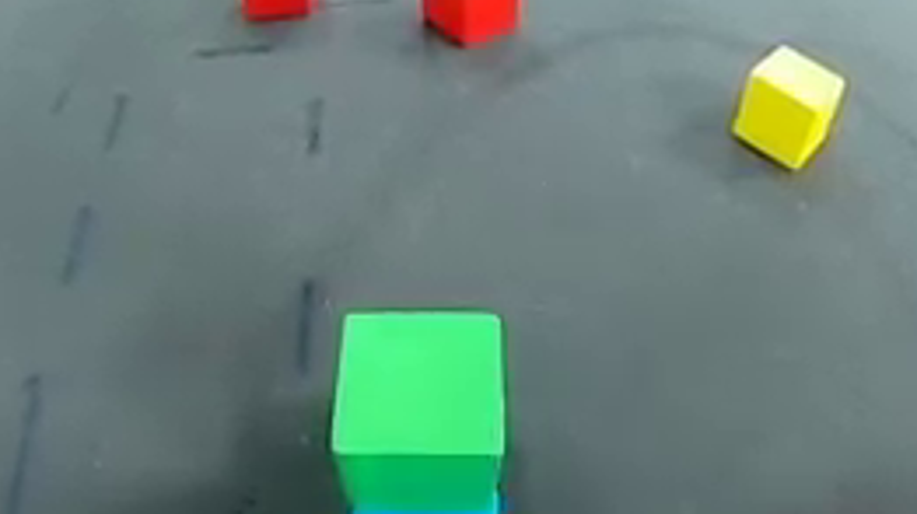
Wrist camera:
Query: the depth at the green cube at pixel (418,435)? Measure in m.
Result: 0.128
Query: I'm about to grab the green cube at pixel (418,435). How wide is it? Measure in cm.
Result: 3.0
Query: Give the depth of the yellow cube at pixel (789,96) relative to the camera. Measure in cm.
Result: 23.2
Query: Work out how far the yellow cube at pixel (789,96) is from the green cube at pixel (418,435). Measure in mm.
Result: 196
